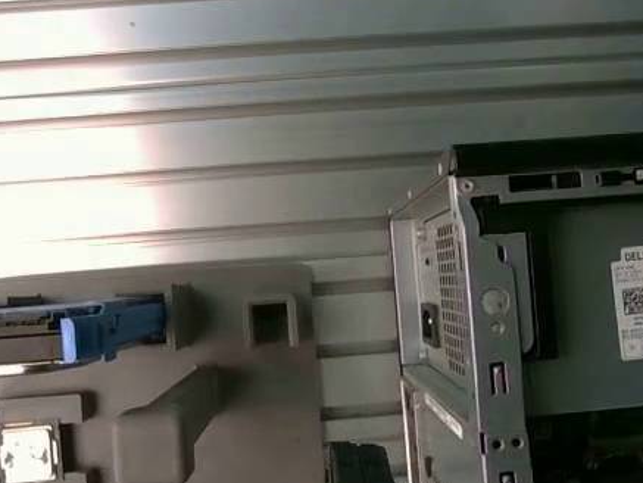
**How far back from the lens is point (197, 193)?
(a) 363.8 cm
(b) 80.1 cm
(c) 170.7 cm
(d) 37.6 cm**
d

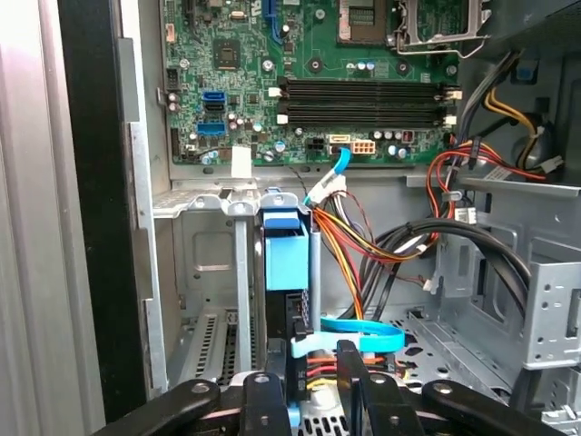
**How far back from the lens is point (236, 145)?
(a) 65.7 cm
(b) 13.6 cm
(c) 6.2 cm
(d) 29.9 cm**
d

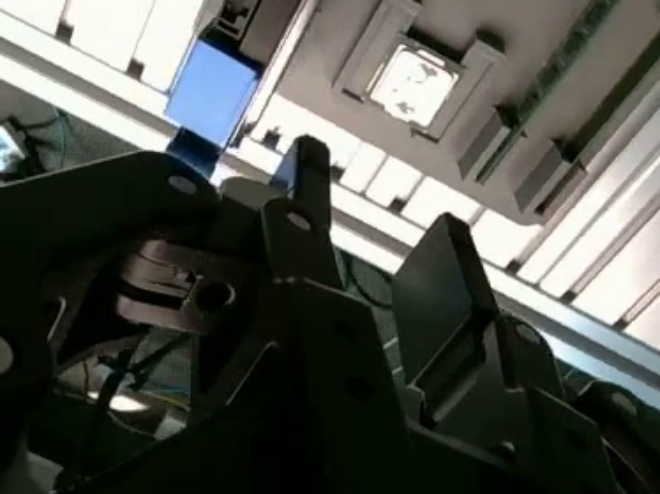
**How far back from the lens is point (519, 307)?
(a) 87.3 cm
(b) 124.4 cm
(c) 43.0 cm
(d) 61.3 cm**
c

